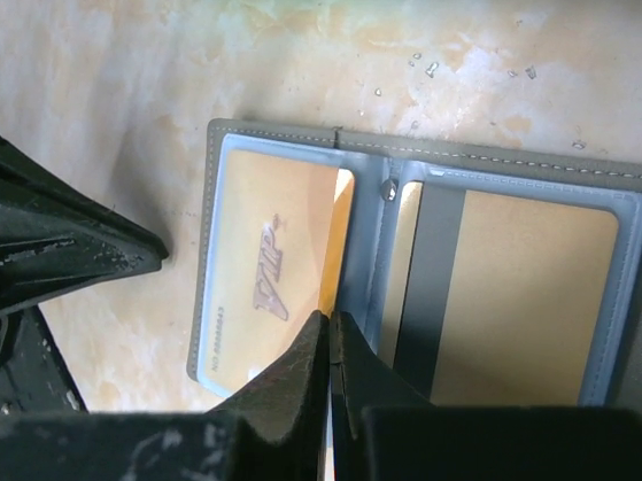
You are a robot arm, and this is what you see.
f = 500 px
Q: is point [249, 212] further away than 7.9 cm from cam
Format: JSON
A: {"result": true}
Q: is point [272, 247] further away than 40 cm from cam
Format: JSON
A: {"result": false}
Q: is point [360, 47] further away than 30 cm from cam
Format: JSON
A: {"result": false}
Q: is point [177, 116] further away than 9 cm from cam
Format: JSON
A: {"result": true}
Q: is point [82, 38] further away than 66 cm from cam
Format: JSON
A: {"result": false}
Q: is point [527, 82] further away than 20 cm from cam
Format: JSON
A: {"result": false}
